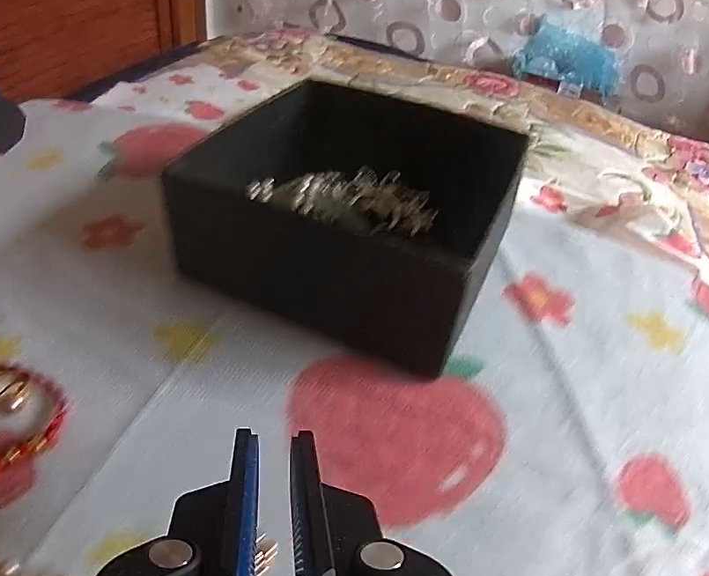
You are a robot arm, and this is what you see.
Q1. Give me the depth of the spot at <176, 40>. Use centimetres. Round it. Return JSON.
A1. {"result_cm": 129}

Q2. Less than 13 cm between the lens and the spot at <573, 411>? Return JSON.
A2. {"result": false}

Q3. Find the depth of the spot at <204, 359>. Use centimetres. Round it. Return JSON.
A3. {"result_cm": 20}

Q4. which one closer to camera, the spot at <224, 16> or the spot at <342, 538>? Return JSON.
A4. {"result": "spot at <342, 538>"}

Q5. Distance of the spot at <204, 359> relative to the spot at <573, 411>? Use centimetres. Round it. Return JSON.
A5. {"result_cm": 15}

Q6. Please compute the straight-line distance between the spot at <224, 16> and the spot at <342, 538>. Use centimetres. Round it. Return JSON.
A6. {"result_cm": 246}

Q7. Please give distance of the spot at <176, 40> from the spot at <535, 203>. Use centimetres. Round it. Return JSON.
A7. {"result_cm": 102}

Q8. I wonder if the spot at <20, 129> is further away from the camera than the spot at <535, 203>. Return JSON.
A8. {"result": false}

